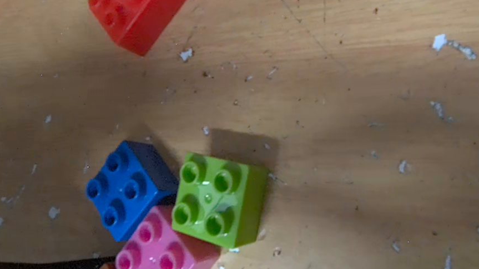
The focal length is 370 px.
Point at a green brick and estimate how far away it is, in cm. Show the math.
Position in the image: (222, 187)
Endpoints: (177, 194), (260, 210)
Size in pixels = √((260 - 177)² + (210 - 194)²) = 85 px
Actual size ≈ 3.6 cm
Distance from the camera = focal length × actual size / size in pixels = 370 × 3.6 / 85 = 15.7 cm
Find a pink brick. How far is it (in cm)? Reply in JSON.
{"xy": [162, 261], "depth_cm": 15.5}
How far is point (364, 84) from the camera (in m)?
0.152
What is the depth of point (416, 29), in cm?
14.7
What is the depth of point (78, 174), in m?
0.210
